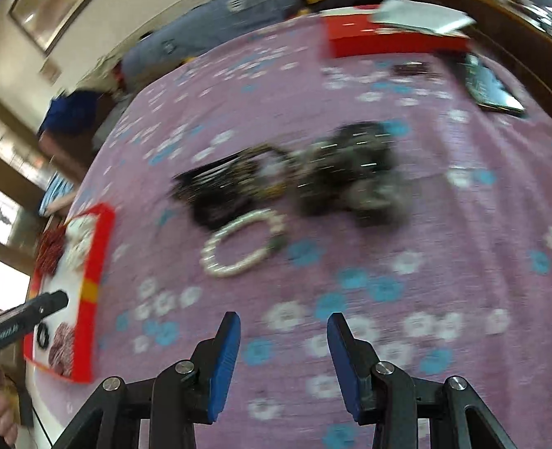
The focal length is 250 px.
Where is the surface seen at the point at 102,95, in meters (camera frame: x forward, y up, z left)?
(1.465, 1.060, 1.357)

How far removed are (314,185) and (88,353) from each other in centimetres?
32.6

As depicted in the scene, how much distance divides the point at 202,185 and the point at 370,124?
0.157 meters

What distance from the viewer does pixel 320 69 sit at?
12.87 inches

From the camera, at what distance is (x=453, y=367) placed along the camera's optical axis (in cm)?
11.7

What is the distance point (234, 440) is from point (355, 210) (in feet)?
0.638

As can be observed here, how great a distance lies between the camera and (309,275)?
0.187 metres

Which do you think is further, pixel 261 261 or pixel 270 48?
pixel 270 48

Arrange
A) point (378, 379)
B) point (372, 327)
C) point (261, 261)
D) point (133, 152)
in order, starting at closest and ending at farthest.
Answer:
1. point (378, 379)
2. point (372, 327)
3. point (261, 261)
4. point (133, 152)

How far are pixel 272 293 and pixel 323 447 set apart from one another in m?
0.124

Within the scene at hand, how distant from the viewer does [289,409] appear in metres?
0.142

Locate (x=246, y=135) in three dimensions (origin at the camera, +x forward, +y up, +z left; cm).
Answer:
(30.0, 11.0, 3.7)

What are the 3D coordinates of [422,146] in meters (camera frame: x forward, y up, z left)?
(0.205, 0.078, -0.138)

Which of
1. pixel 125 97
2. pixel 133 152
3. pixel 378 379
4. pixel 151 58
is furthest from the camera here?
pixel 125 97

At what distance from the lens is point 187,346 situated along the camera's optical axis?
19.3 cm

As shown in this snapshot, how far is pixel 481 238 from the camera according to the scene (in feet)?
0.485

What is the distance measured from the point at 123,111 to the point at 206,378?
203.5 cm

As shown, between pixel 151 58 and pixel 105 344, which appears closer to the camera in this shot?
pixel 105 344

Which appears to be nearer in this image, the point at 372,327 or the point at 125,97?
the point at 372,327

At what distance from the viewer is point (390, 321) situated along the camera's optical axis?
5.90 inches

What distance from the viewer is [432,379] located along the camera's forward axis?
0.392 feet

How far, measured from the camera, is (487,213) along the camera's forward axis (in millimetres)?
153

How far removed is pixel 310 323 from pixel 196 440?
0.468 feet
